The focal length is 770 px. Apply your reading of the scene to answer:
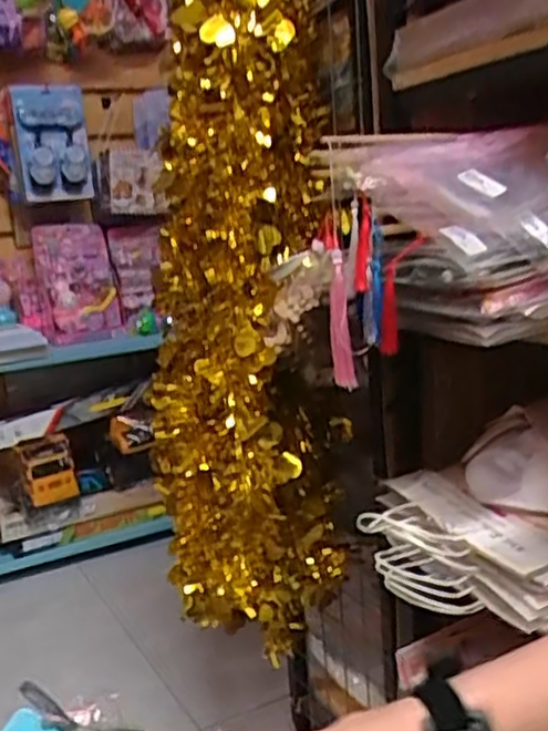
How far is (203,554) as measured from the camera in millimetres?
1020

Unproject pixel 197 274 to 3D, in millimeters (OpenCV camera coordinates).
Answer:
(-98, -116, 983)

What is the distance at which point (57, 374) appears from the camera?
2413mm

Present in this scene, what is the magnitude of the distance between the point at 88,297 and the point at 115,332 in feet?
0.543

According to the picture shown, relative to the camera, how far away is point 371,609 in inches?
44.23

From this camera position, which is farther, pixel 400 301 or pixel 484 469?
pixel 484 469

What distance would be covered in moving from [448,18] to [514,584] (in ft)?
1.800

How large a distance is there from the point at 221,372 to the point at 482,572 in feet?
1.228

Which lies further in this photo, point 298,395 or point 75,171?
point 75,171

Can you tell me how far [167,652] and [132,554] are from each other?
0.433m

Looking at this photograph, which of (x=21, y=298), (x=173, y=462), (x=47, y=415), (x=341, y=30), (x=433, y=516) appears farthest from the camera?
(x=21, y=298)

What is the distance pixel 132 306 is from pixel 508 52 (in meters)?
2.067

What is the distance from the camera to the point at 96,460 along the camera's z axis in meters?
2.423

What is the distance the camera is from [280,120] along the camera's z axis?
97.2 centimetres

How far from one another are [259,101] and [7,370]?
5.200 feet

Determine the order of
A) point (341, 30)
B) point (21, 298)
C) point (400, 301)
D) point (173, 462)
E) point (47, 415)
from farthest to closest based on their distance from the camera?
point (21, 298)
point (47, 415)
point (173, 462)
point (341, 30)
point (400, 301)

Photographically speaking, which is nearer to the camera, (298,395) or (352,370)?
(352,370)

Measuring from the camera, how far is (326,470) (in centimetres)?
108.3

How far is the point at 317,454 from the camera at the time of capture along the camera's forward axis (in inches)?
41.99

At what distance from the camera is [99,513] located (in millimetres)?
2287

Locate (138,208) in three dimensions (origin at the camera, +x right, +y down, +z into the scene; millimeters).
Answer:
(-481, -554, 2736)

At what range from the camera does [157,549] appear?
241.0 cm

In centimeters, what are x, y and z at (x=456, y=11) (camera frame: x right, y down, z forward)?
(17.3, -33.5, 74.9)
